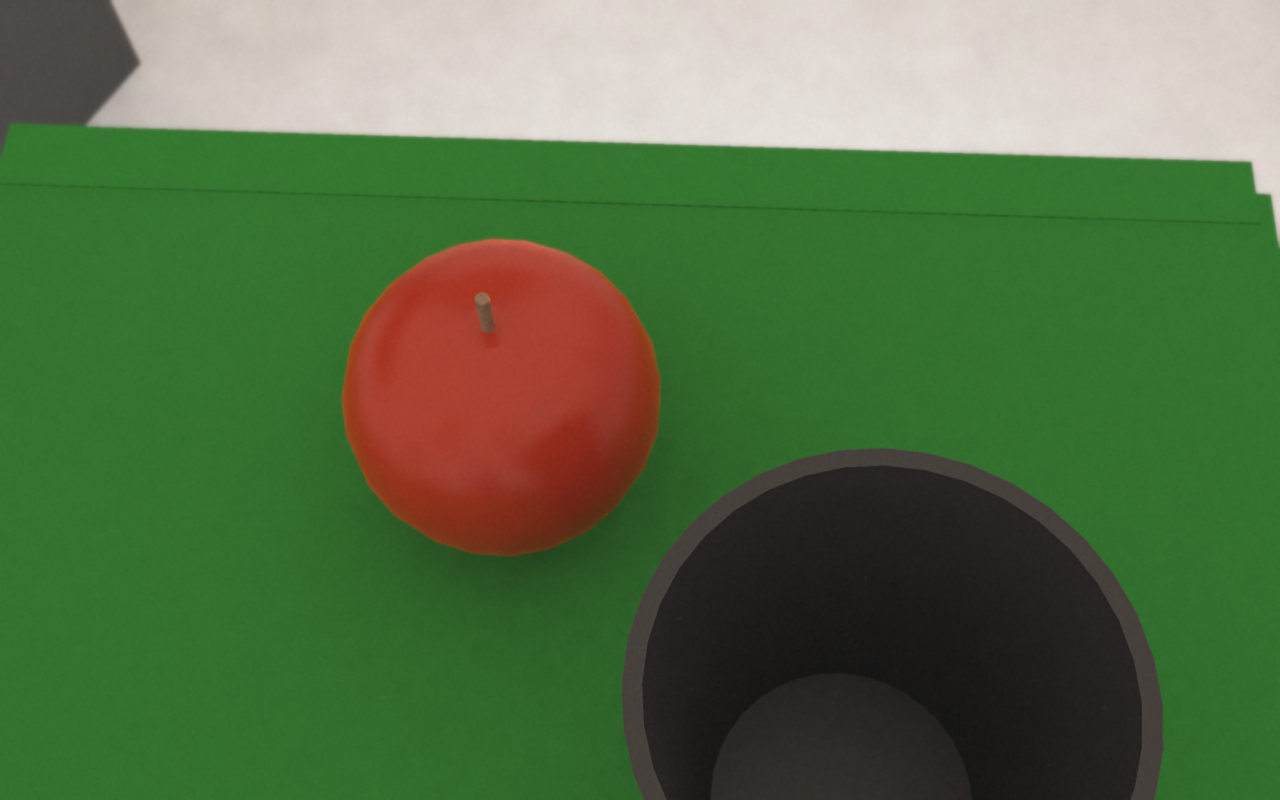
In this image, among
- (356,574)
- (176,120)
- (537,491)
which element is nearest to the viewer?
(537,491)

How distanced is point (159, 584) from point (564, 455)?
0.098 meters

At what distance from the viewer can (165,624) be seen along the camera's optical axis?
0.318m

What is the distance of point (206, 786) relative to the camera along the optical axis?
304mm

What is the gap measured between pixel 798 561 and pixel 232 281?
156mm

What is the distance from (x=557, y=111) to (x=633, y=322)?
61.91 inches

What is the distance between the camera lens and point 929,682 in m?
0.296

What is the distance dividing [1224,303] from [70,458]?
0.252 m

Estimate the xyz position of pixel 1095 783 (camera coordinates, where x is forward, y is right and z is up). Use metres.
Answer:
(0.239, 0.069, -0.058)

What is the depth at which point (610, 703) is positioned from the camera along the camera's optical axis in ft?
1.015

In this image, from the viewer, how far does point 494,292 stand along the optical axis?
0.939 feet

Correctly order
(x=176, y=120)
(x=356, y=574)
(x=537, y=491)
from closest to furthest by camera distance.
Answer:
(x=537, y=491) → (x=356, y=574) → (x=176, y=120)

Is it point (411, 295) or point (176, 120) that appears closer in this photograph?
point (411, 295)

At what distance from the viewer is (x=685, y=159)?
0.365m

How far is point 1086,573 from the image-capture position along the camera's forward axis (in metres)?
0.239

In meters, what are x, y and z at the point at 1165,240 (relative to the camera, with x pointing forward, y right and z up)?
(0.354, 0.118, 0.036)

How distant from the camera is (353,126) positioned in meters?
1.830

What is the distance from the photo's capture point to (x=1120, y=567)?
0.320 m

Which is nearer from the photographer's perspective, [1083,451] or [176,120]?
[1083,451]

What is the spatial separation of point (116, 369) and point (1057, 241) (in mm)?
211

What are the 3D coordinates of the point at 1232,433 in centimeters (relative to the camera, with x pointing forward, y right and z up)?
(33.3, 12.5, -0.7)

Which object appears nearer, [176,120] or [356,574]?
[356,574]

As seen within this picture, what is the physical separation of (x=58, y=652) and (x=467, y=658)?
0.082 m
